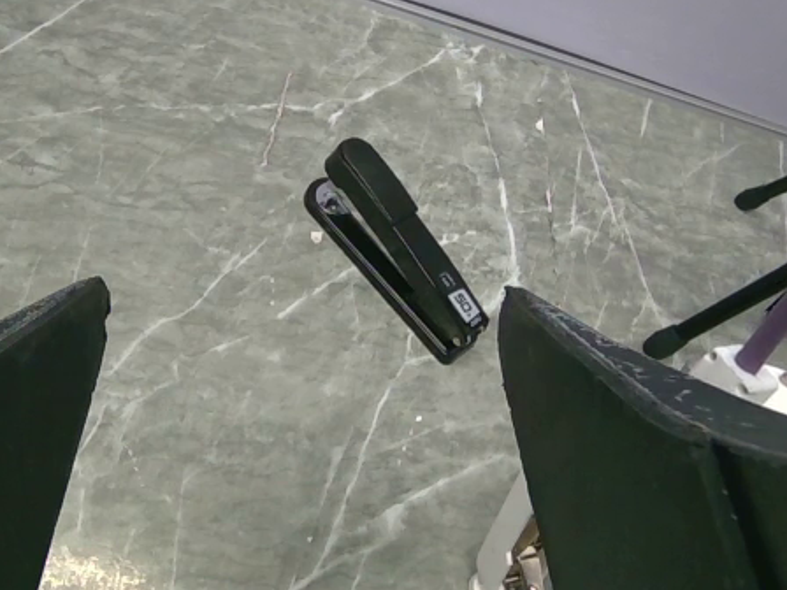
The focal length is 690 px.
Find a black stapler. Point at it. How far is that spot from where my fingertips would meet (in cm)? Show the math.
Where the fingertips would meet: pixel (300, 300), depth: about 14.9 cm
Black stapler: pixel (387, 241), depth: about 43.1 cm
Ahead = object depth - fingertip depth = 43.1 - 14.9 = 28.2 cm
Right of the fingertips: about 4.3 cm
Down from the fingertips: about -0.3 cm
Straight-line distance = sqrt(ahead^2 + right^2 + down^2) = sqrt(28.2^2 + 4.3^2 + (-0.3)^2) = 28.5 cm
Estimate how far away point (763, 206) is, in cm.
61.8
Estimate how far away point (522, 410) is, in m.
0.129
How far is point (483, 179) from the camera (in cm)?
53.9
